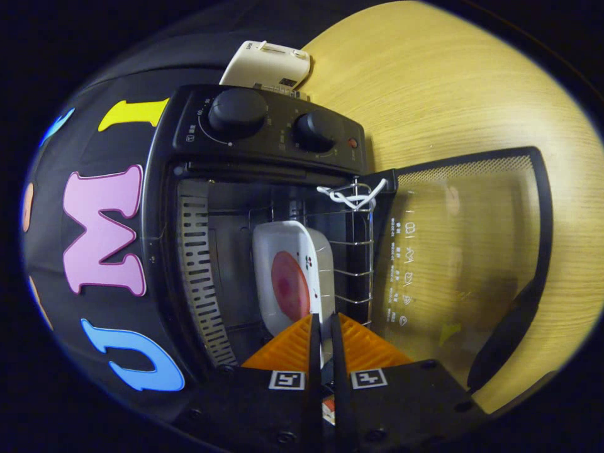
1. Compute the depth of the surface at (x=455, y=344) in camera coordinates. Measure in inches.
3.9 in.
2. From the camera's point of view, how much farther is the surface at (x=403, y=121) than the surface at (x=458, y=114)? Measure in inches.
1.8 in.
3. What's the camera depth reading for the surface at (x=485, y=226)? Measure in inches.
3.9 in.
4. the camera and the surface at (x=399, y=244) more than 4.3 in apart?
Yep.
